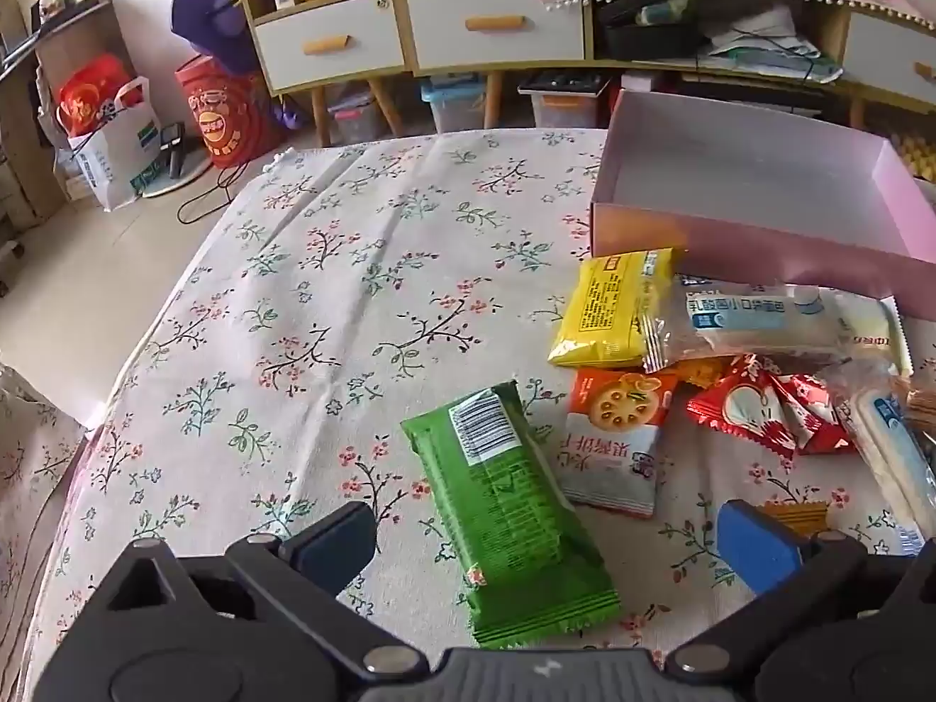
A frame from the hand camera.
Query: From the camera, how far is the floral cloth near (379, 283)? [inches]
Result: 13.0 inches
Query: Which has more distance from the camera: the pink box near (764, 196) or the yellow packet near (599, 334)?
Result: the pink box
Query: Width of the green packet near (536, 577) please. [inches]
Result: 1.7 inches
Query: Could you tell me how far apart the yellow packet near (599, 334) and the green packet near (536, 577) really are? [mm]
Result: 129 millimetres
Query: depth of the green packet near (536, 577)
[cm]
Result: 17.5 centimetres
